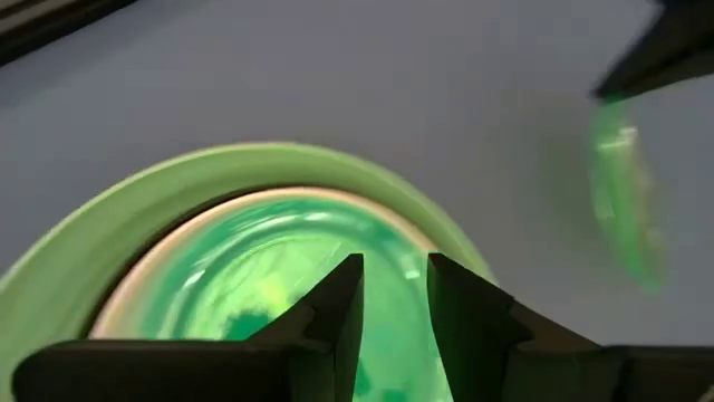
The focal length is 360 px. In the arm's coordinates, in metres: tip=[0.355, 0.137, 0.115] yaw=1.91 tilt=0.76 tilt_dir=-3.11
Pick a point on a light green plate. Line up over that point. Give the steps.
Light green plate: at (56, 285)
Where the gripper would land: (320, 307)
Gap right in the image ~ -0.131 m
Gap up in the image ~ 0.005 m
Image right, in the arm's axes = (cos(yaw), sin(yaw)) = (cos(1.91), sin(1.91)) = (-0.333, 0.943)
Image up, in the arm's axes = (-sin(yaw), cos(yaw)) = (-0.943, -0.333)
Move = gap right * image right + gap up * image up = -0.131 * (-0.333, 0.943) + 0.005 * (-0.943, -0.333) = (0.039, -0.125) m
Goal = tip + move = (0.355, 0.137) + (0.039, -0.125) = (0.394, 0.012) m
Length of the move = sqrt(0.039**2 + (-0.125)**2) = 0.131 m
Already lined up (within 0.02 m)? 0.131 >= 0.02, so no
